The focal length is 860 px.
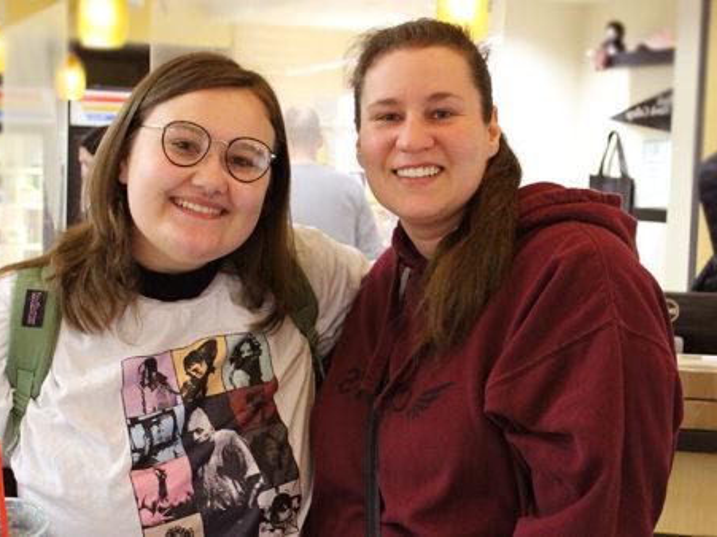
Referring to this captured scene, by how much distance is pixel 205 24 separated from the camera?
9.71ft

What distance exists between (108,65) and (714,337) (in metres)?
2.07

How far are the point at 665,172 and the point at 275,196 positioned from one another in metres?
2.22

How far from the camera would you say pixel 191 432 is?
4.19 feet

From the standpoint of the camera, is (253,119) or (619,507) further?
(253,119)

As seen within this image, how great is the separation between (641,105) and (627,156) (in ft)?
0.90

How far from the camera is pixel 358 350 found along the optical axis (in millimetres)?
1423

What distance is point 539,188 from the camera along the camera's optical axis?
1279 millimetres

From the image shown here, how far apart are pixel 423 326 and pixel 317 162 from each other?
2.25 metres

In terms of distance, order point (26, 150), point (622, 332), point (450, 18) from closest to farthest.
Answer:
1. point (622, 332)
2. point (450, 18)
3. point (26, 150)

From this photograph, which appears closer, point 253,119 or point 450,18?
point 253,119

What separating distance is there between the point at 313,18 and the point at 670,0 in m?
1.43

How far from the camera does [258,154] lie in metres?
1.31

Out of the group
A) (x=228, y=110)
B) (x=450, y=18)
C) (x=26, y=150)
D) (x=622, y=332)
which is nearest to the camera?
(x=622, y=332)

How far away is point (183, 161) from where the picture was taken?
125cm

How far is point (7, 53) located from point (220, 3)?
1.74 metres

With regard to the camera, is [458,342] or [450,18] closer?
[458,342]

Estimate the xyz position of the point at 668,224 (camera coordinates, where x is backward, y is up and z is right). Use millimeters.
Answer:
(-3251, 164, 1159)

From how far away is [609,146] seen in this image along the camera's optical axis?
9.24 ft

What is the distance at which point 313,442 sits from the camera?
1.39 meters

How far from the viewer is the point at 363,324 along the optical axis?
145 centimetres

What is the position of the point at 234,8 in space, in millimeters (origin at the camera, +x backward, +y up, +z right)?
(-3275, 997, -476)

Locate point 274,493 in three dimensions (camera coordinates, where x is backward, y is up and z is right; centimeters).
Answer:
(-131, -35, -13)
